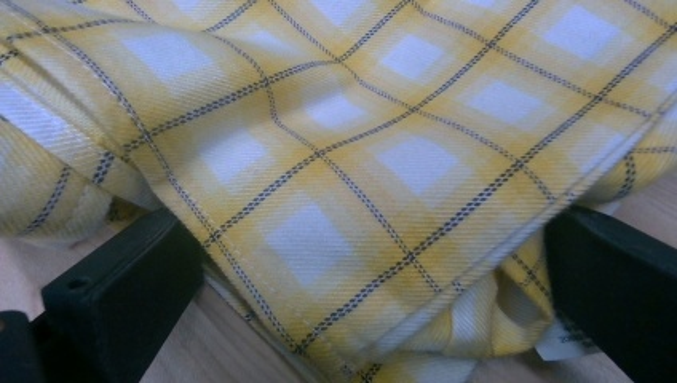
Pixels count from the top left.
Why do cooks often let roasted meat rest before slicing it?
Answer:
Resting helps the meat keep more of its juices when it is cut.
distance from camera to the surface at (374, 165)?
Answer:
That's 7.8 cm.
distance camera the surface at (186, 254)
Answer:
Somewhere near 7.7 cm.
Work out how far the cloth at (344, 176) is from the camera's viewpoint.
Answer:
About 7.6 cm.
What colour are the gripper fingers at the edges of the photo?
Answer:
Black
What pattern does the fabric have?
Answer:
It has a checked plaid pattern with dark crossing lines.
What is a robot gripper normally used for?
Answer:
Grasping and holding objects
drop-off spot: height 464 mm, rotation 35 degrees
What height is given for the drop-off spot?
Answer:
The height given for the drop-off spot is 464 mm.
